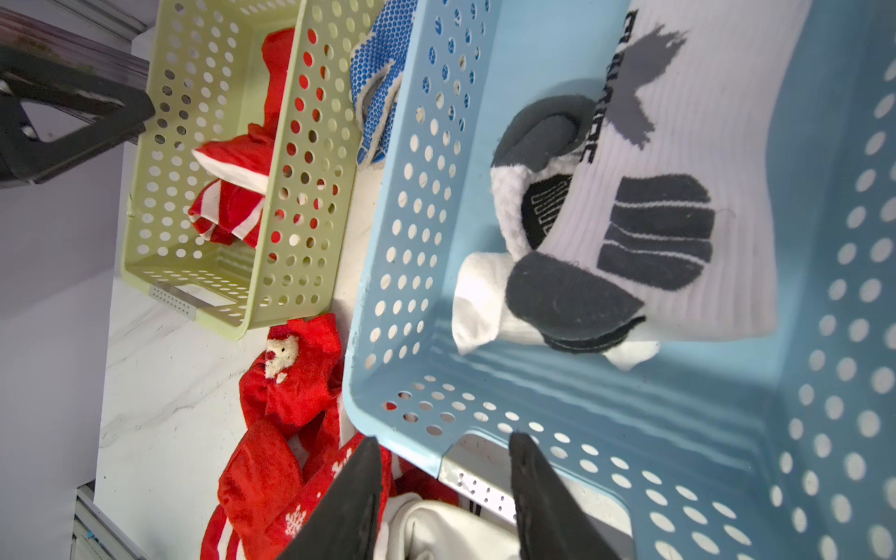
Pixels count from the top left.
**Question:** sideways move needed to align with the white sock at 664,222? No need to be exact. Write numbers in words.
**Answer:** ten centimetres to the right

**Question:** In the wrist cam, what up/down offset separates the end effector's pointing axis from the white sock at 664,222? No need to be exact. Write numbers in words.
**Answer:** four centimetres up

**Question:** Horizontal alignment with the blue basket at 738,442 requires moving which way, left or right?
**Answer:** right

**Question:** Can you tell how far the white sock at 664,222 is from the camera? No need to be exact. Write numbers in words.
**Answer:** fourteen centimetres

